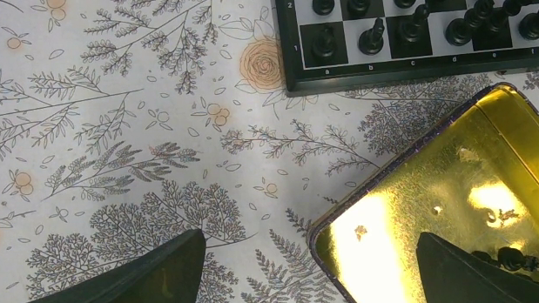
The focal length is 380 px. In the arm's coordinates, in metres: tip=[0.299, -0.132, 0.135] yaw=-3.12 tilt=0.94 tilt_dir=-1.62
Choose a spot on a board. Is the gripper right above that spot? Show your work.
Board: at (422, 59)
Going straight down, the gripper lands at: (298, 229)
Offset right in the picture ≈ 0.089 m
Offset up in the picture ≈ 0.124 m
Picture right, in the arm's axes = (cos(yaw), sin(yaw)) = (cos(-3.12), sin(-3.12)) = (-1.000, -0.022)
Picture up, in the arm's axes = (-sin(yaw), cos(yaw)) = (0.022, -1.000)
Move = offset right × picture right + offset up × picture up = 0.089 × (-1.000, -0.022) + 0.124 × (0.022, -1.000) = (-0.086, -0.126) m
Target = tip + move = (0.299, -0.132) + (-0.086, -0.126) = (0.213, -0.258) m
Length of the move = √((-0.086)² + (-0.126)²) = 0.153 m
Lined up (within 0.02 m)? 0.153 ≥ 0.02, so no
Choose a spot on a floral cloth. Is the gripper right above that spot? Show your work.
Floral cloth: at (132, 136)
Going straight down, the gripper lands at: (298, 229)
Offset right in the picture ≈ -0.121 m
Offset up in the picture ≈ 0.067 m
Picture right, in the arm's axes = (cos(yaw), sin(yaw)) = (cos(-3.12), sin(-3.12)) = (-1.000, -0.022)
Picture up, in the arm's axes = (-sin(yaw), cos(yaw)) = (0.022, -1.000)
Move = offset right × picture right + offset up × picture up = -0.121 × (-1.000, -0.022) + 0.067 × (0.022, -1.000) = (0.122, -0.064) m
Target = tip + move = (0.299, -0.132) + (0.122, -0.064) = (0.421, -0.196) m
Length of the move = √(0.122² + (-0.064)²) = 0.138 m
Lined up (within 0.02 m)? 0.138 ≥ 0.02, so no
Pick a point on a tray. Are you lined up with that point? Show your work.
Tray: at (486, 185)
Going straight down, the gripper lands at: (298, 229)
Offset right in the picture ≈ 0.144 m
Offset up in the picture ≈ 0.034 m
Picture right, in the arm's axes = (cos(yaw), sin(yaw)) = (cos(-3.12), sin(-3.12)) = (-1.000, -0.022)
Picture up, in the arm's axes = (-sin(yaw), cos(yaw)) = (0.022, -1.000)
Move = offset right × picture right + offset up × picture up = 0.144 × (-1.000, -0.022) + 0.034 × (0.022, -1.000) = (-0.143, -0.037) m
Target = tip + move = (0.299, -0.132) + (-0.143, -0.037) = (0.156, -0.169) m
Length of the move = √((-0.143)² + (-0.037)²) = 0.148 m
Lined up (within 0.02 m)? 0.148 ≥ 0.02, so no
